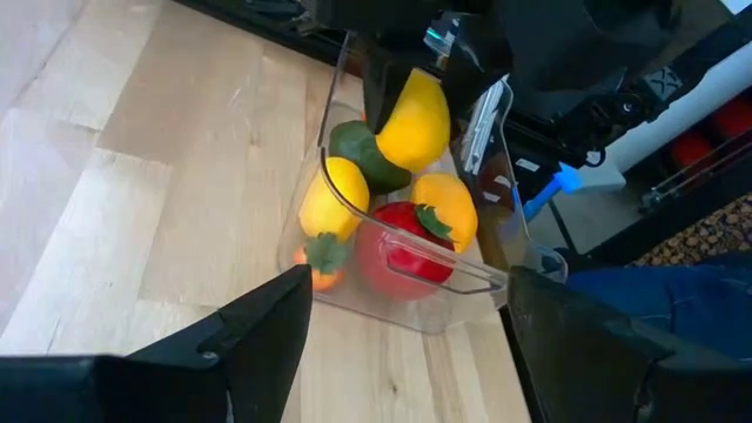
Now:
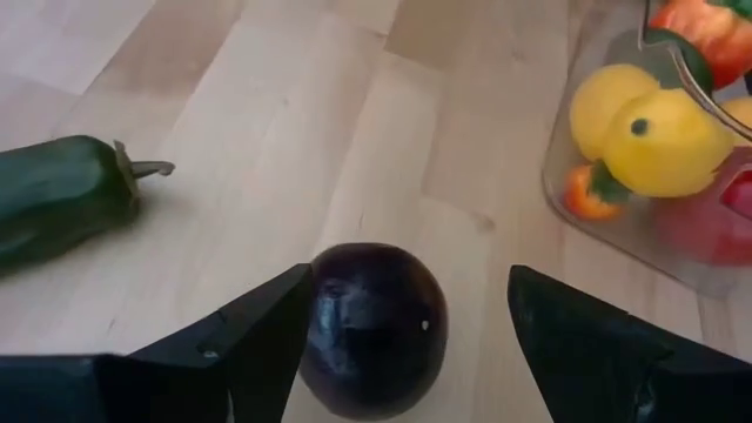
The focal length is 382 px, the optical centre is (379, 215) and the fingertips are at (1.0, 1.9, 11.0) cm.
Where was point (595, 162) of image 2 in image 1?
[315, 237]
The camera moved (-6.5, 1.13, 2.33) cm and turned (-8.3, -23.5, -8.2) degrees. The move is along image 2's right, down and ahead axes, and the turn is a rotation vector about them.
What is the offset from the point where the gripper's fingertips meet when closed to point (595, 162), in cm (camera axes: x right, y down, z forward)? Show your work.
In image 1: (315, 237)
Lens distortion: small
With the camera's turn undone = (315, 237) rotated by (8.3, 23.5, 8.2) degrees = (475, 183)
Parallax in x = 475 − 595 = -120 px
Pixels from centre = 475 − 379 = 96 px
Depth = (focal length × move right − pixels from centre × move ahead) ÷ parallax = (382 × (-6.5) − 96 × 2.33) ÷ (-120) = (-2483 − 223.68) ÷ (-120) = -2706.68 ÷ (-120) = 22.6 cm
Right of the camera = (x − centre x) × depth ÷ focal length = (595 − 379) × 22.6 ÷ 382 = 12.8 cm
Down from the camera = (y − centre y) × depth ÷ focal length = (162 − 215) × 22.6 ÷ 382 = -3.1 cm
From the fingertips = (right, down, depth) − fingertips = (12.8, -3.1, 22.6) − (1.0, 1.9, 11.0) = (11.8, -5.0, 11.6) cm
Would the fingertips close on that exact spot? no
